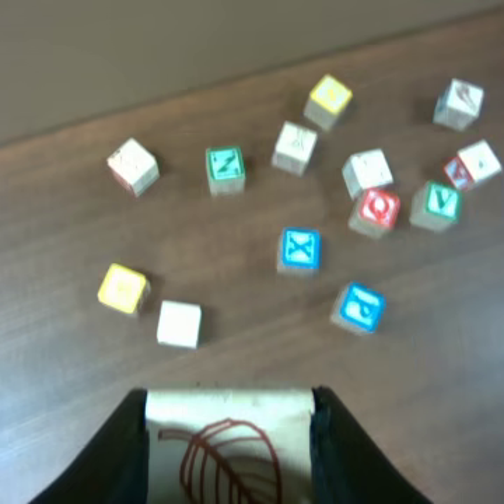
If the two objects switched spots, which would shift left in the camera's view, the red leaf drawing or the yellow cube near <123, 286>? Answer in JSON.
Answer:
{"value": "the red leaf drawing"}
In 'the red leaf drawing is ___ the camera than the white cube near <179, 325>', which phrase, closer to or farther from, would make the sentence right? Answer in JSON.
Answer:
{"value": "closer to"}
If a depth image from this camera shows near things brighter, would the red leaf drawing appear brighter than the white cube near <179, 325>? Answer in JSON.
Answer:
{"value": "yes"}
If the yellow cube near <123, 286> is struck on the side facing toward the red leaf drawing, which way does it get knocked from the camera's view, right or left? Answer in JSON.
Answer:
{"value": "left"}
